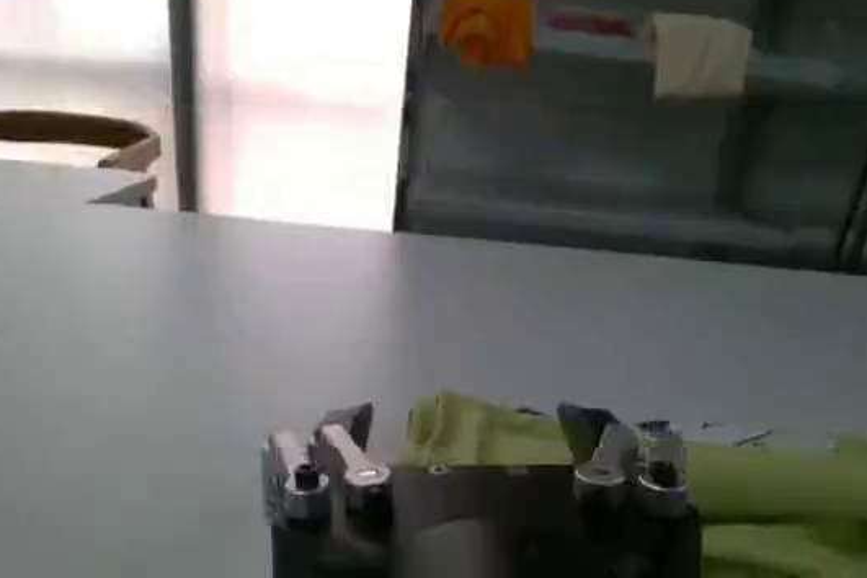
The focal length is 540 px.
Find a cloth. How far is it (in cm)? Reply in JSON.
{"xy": [701, 44], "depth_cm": 109.2}
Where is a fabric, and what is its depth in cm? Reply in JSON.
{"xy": [487, 8], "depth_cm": 104.0}
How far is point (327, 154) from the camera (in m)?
1.712
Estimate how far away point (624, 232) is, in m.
1.197
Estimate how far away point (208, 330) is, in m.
0.364
